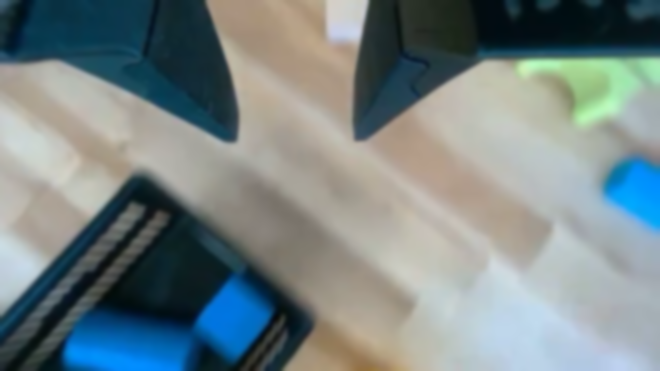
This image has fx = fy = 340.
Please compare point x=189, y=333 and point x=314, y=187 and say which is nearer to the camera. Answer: point x=189, y=333
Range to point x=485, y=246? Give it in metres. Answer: 0.214
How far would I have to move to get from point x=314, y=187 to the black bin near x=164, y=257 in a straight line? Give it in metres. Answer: 0.104
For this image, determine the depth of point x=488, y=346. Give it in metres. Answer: 0.204
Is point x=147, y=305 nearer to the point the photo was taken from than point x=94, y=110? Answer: Yep
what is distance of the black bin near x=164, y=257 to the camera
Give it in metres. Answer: 0.208
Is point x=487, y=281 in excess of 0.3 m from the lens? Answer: Nope
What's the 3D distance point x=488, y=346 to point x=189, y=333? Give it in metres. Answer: 0.177
